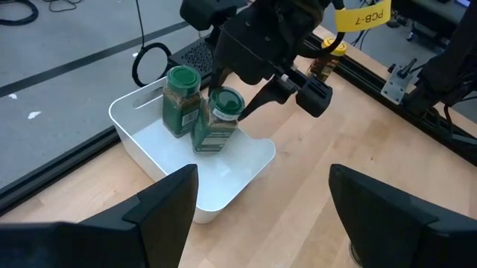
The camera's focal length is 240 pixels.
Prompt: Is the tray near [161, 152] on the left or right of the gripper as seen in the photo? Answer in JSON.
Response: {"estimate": "left"}

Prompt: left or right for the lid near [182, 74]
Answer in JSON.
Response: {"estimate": "left"}

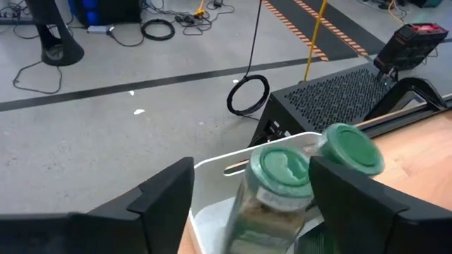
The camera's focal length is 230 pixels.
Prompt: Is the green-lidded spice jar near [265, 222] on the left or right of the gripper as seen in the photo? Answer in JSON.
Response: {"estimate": "right"}

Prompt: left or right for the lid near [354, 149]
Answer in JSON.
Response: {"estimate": "right"}

